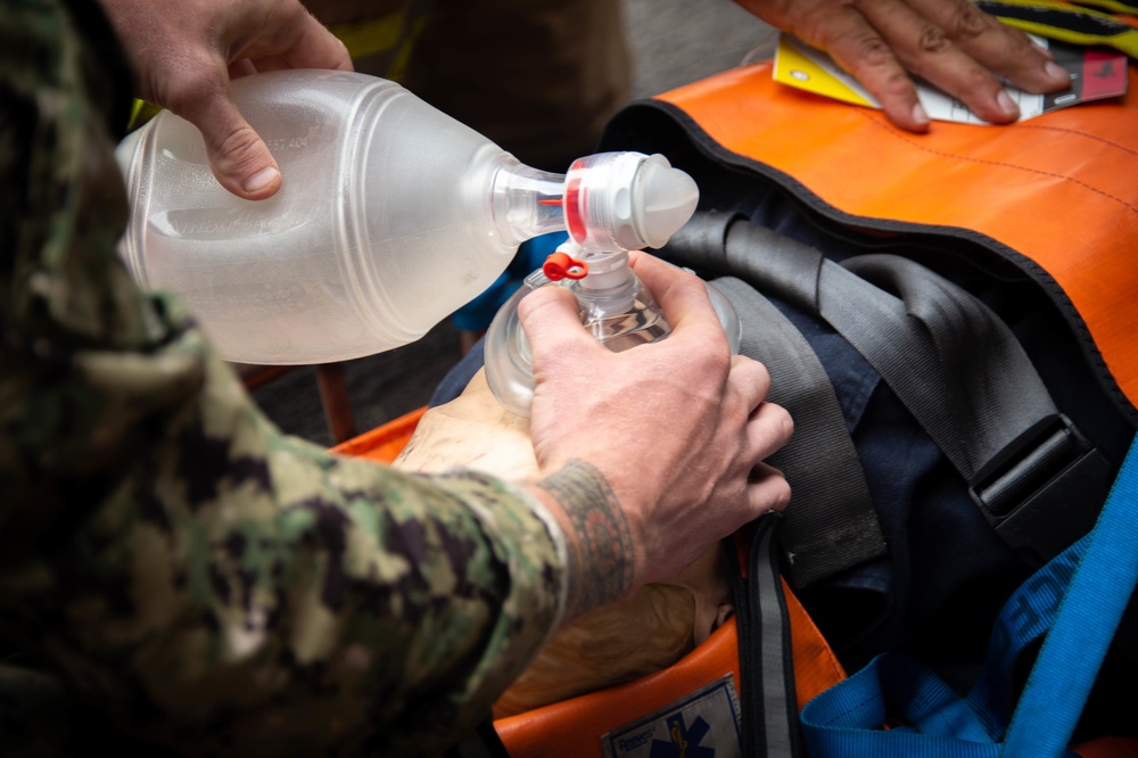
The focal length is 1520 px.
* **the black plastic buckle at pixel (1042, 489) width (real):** 5 centimetres
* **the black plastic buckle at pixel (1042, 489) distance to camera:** 58 centimetres
